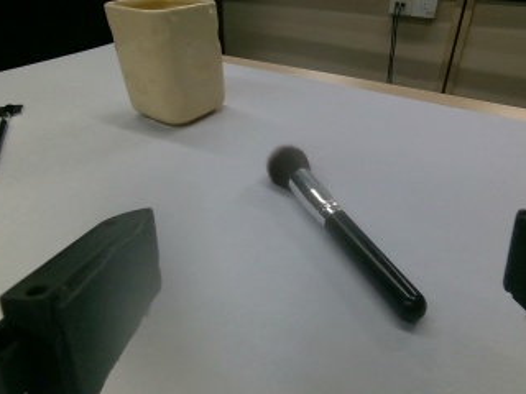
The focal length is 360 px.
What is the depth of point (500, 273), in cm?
20.6
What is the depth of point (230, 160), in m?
0.31
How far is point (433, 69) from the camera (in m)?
1.40
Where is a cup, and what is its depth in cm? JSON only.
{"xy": [161, 28], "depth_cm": 30.5}
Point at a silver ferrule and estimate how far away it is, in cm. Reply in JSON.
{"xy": [309, 192], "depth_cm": 24.5}
